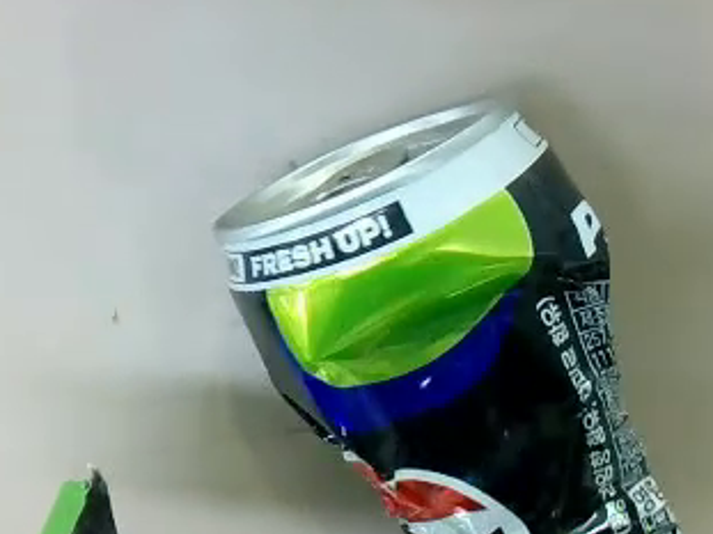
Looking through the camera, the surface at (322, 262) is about 11.9 cm away.
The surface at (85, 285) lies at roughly 17.8 cm from the camera.
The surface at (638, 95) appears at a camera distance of 15.7 cm.
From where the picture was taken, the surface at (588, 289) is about 12.4 cm away.
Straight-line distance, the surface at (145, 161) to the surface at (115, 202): 1.2 cm.
